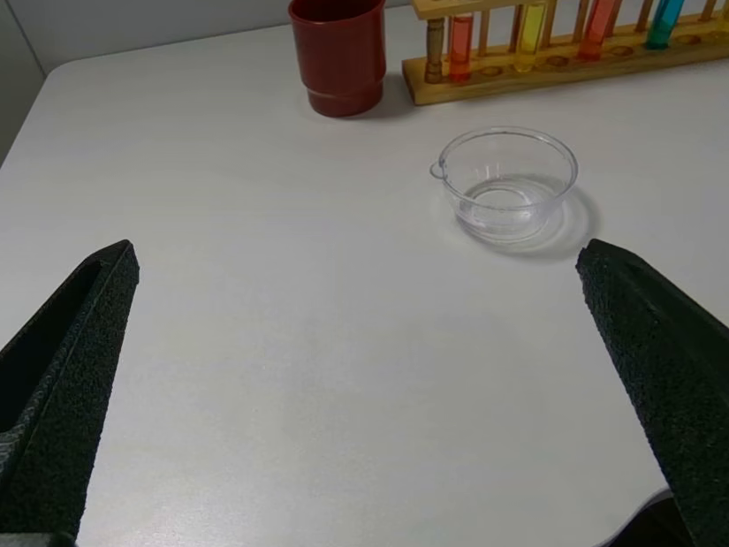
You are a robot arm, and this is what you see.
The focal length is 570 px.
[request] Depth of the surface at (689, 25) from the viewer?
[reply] 525 millimeters, roughly.
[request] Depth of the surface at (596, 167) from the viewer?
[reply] 434 millimeters, roughly.
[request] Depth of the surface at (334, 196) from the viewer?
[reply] 435 millimeters, roughly.
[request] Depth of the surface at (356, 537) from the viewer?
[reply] 265 millimeters, roughly.
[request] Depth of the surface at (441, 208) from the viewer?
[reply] 416 millimeters, roughly.
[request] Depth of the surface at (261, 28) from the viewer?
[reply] 654 millimeters, roughly.
